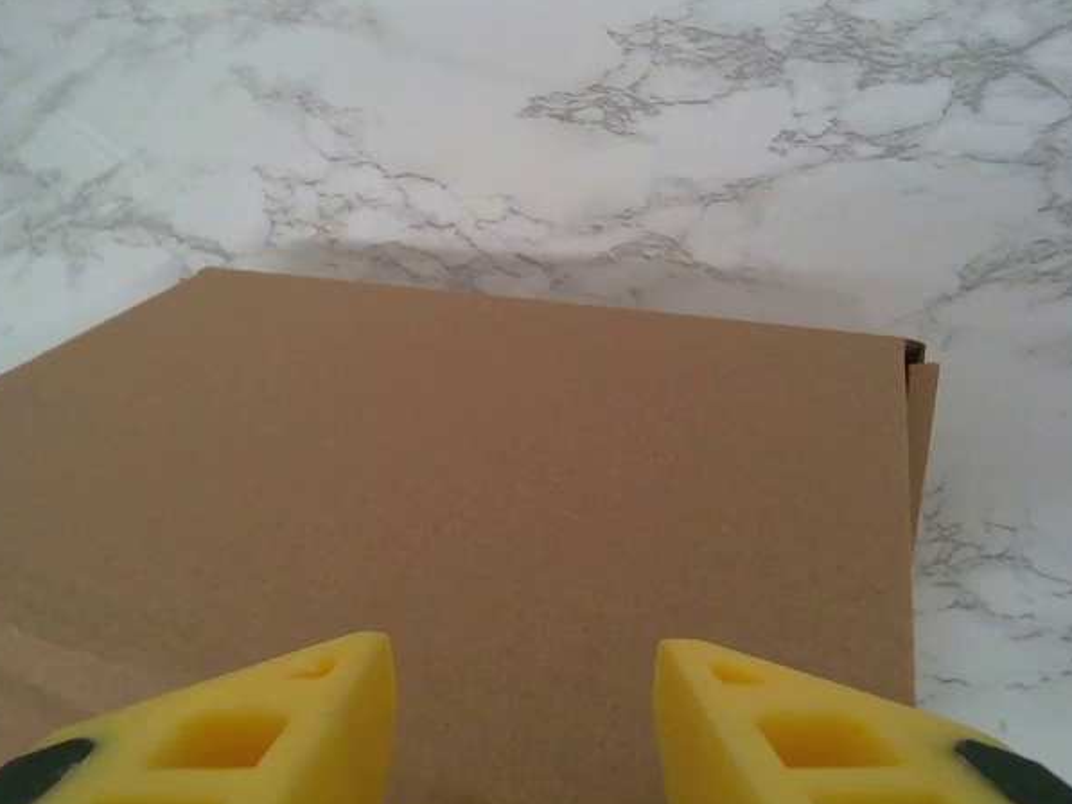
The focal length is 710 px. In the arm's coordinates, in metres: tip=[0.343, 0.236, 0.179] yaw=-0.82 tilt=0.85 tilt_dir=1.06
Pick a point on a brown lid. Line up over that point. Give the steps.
Brown lid: at (485, 483)
Going straight down, the gripper lands at: (610, 671)
Gap right in the image: about -0.035 m
Gap up in the image: about 0.045 m
Image right, in the arm's axes = (cos(yaw), sin(yaw)) = (cos(-0.82), sin(-0.82)) = (0.682, -0.731)
Image up, in the arm's axes = (-sin(yaw), cos(yaw)) = (0.731, 0.682)
Move = gap right * image right + gap up * image up = -0.035 * (0.682, -0.731) + 0.045 * (0.731, 0.682) = (0.009, 0.056) m
Goal = tip + move = (0.343, 0.236) + (0.009, 0.056) = (0.352, 0.292) m
Distance to move = sqrt(0.009^2 + 0.056^2) = 0.057 m
Lined up before moving (within 0.02 m)? 0.057 >= 0.02, so no
